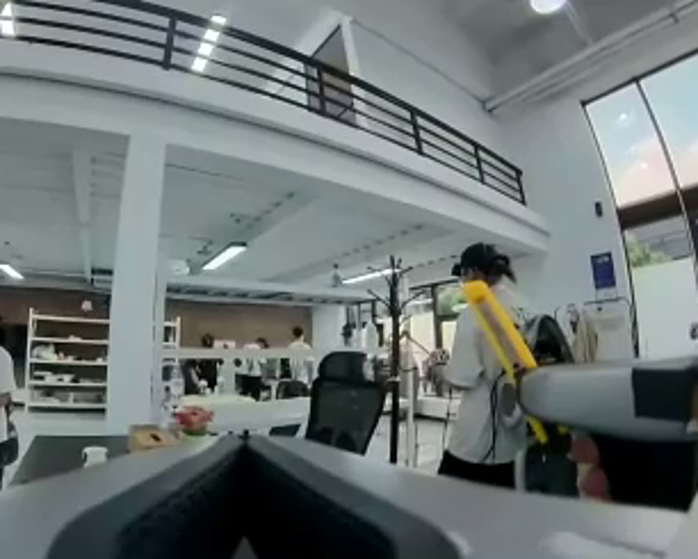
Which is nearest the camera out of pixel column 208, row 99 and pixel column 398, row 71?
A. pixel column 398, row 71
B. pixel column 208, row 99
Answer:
B. pixel column 208, row 99
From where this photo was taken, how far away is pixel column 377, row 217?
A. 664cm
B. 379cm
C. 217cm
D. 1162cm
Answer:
B. 379cm
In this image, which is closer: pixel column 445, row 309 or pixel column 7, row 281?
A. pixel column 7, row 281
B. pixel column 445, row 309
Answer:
A. pixel column 7, row 281
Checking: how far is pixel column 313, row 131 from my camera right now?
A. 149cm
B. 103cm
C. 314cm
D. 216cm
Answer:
D. 216cm
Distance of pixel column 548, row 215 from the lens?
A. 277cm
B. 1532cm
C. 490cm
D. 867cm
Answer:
C. 490cm
